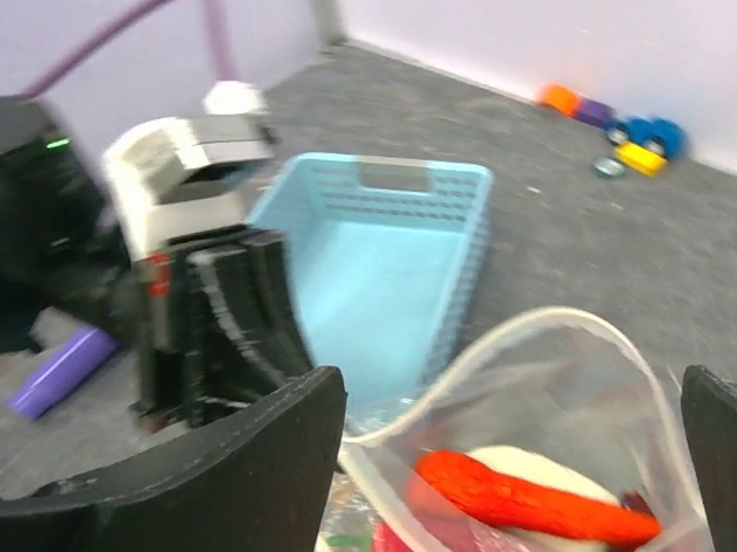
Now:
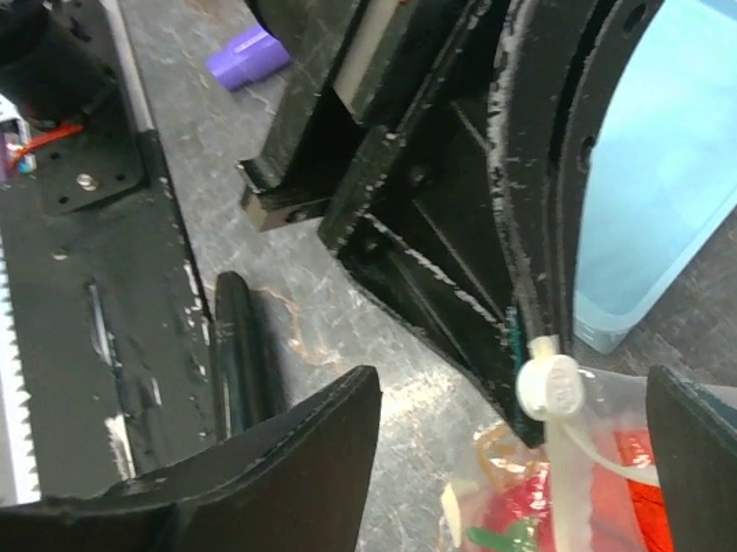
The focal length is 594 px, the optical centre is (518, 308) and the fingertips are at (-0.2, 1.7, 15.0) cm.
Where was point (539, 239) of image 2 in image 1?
[282, 361]
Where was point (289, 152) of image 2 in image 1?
[152, 386]
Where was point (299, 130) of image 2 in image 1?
[151, 372]
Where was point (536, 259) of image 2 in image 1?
[286, 370]
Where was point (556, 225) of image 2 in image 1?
[289, 352]
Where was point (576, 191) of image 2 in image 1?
[294, 335]
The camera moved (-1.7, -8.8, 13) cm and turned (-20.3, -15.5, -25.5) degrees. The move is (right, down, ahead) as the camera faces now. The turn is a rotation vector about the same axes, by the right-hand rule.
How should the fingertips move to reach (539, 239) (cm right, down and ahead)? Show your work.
Same point in image 1: (282, 361)
Lens distortion: small
With the camera's turn undone = (282, 361) rotated by (20.3, 15.5, 25.5) degrees = (489, 83)
Shift in y = 83 - 239 = -156 px
Pixels from centre = 83 - 308 = -225 px
Depth = (focal length * move down - pixels from centre * move ahead) / shift = (594 * (-8.8) - (-225) * 13) / (-156) = (-5227.2 - (-2925)) / (-156) = -2302.2 / (-156) = 14.8 cm
Right of the camera = (x - centre x) * depth / focal length = (539 - 518) * 14.8 / 594 = 0.5 cm
Down from the camera = (y - centre y) * depth / focal length = (239 - 308) * 14.8 / 594 = -1.7 cm
From the fingertips = (right, down, depth) - fingertips = (0.5, -1.7, 14.8) - (-0.2, 1.7, 15.0) = (0.7, -3.4, -0.2) cm
Between the fingers? no
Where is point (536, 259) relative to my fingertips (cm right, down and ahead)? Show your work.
Same point in image 1: (286, 370)
Lens distortion: small
With the camera's turn undone = (286, 370) rotated by (20.3, 15.5, 25.5) degrees = (489, 94)
Shift in y = 94 - 259 = -165 px
Pixels from centre = 94 - 308 = -214 px
Depth = (focal length * move down - pixels from centre * move ahead) / shift = (594 * (-8.8) - (-214) * 13) / (-165) = (-5227.2 - (-2782)) / (-165) = -2445.2 / (-165) = 14.8 cm
Right of the camera = (x - centre x) * depth / focal length = (536 - 518) * 14.8 / 594 = 0.4 cm
Down from the camera = (y - centre y) * depth / focal length = (259 - 308) * 14.8 / 594 = -1.2 cm
From the fingertips = (right, down, depth) - fingertips = (0.4, -1.2, 14.8) - (-0.2, 1.7, 15.0) = (0.6, -2.9, -0.2) cm
Between the fingers? no
